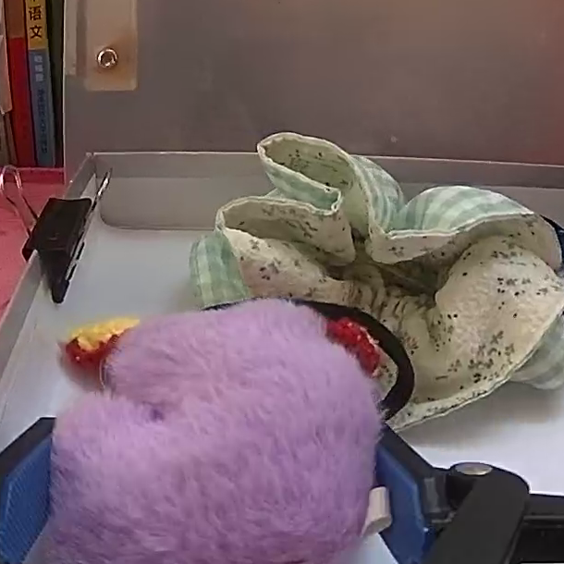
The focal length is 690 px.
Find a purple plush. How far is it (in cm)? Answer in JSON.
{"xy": [214, 478], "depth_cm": 11.4}
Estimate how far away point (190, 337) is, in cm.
13.9
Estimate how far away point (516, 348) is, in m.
0.177
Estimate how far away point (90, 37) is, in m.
0.261
